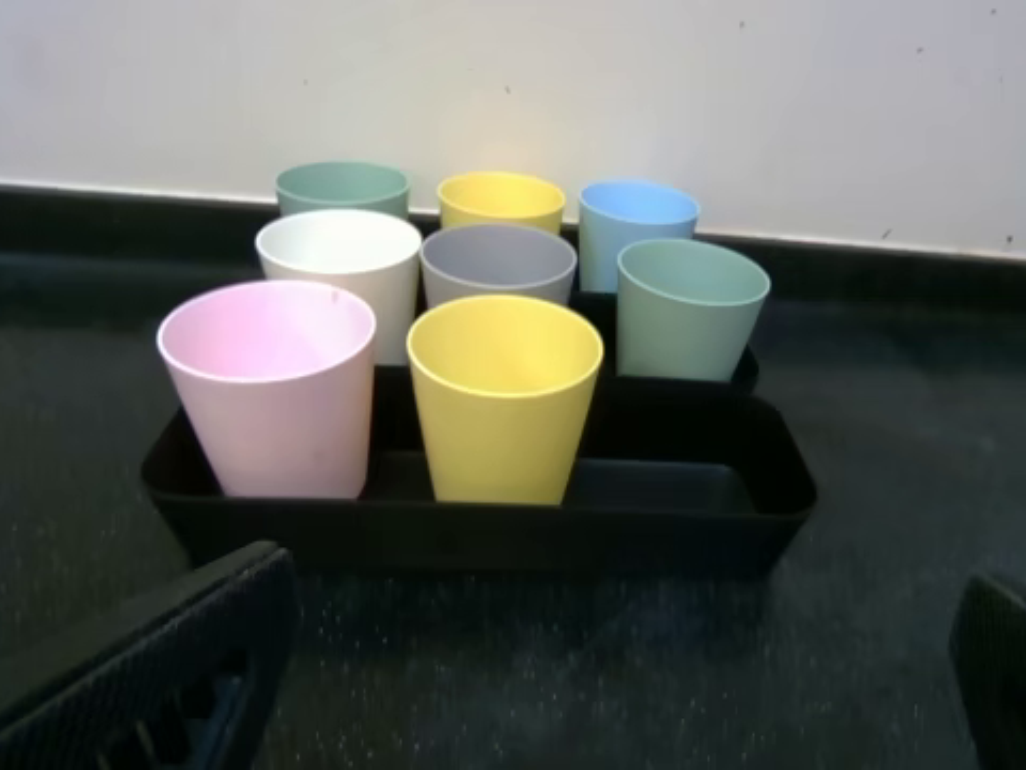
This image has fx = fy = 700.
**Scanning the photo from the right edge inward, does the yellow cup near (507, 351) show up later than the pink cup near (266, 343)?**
no

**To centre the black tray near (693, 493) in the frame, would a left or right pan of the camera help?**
right

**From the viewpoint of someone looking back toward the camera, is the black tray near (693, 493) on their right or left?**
left

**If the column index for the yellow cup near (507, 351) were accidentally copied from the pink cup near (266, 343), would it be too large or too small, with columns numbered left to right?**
too small

